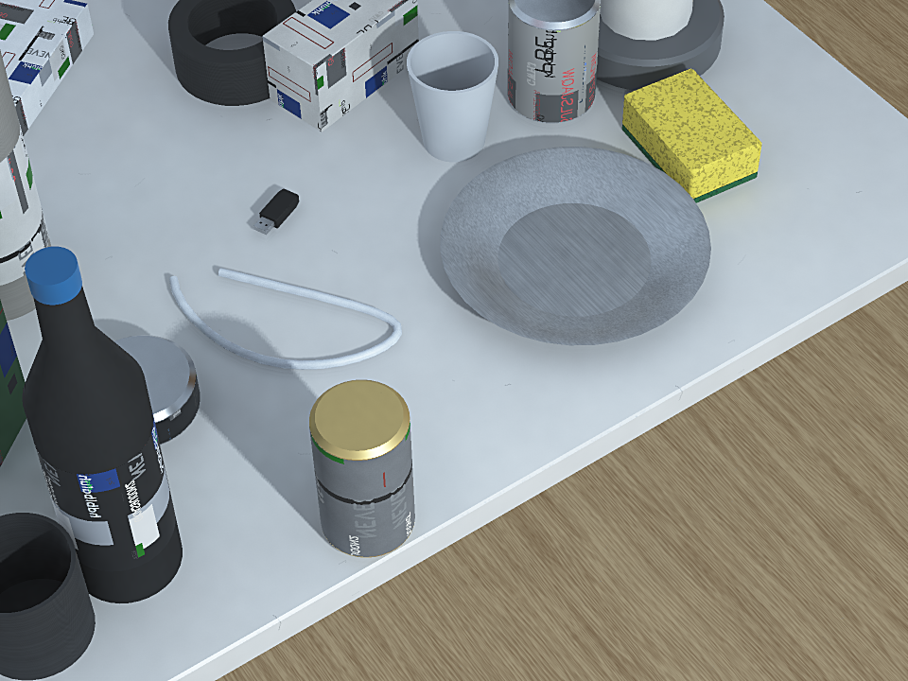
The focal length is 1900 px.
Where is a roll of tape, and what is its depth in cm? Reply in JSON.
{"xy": [220, 66], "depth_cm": 157.5}
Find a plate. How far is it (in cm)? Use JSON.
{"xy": [575, 246], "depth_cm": 149.5}
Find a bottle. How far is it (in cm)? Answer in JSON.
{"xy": [97, 442], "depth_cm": 115.8}
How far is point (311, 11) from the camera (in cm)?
157.5
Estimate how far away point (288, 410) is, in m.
1.40
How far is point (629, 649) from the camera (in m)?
2.34
